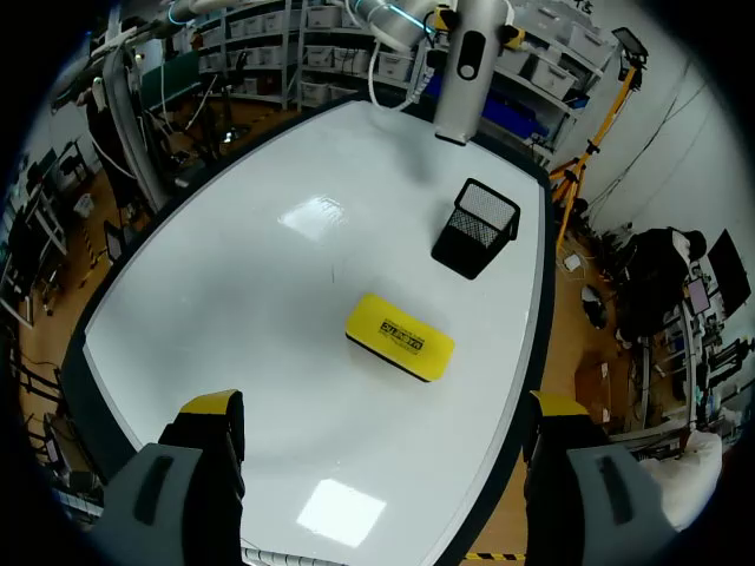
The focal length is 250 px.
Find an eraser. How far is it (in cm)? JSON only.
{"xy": [400, 336], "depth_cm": 24.3}
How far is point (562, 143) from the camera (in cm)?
138.9
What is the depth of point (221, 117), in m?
1.578
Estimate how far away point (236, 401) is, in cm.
7.9
